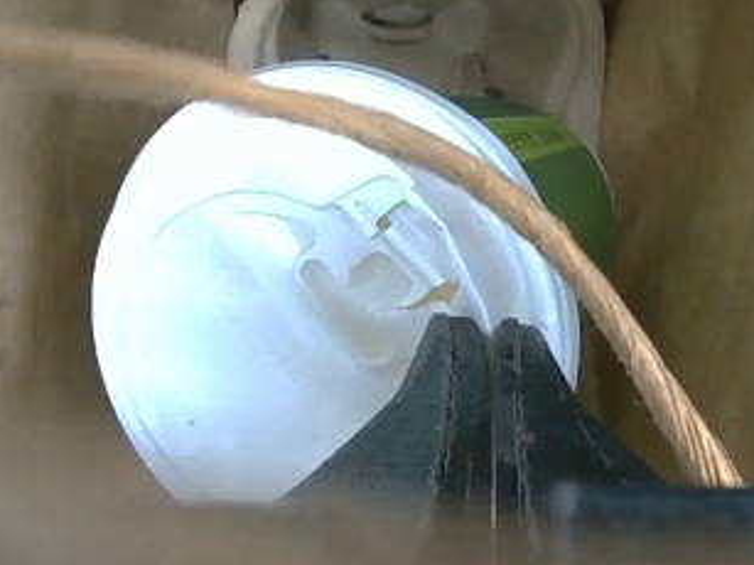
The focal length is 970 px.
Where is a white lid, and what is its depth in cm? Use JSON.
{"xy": [276, 268], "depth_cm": 15.5}
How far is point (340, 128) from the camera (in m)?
0.148
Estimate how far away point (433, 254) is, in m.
0.152
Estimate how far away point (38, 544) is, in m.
0.034
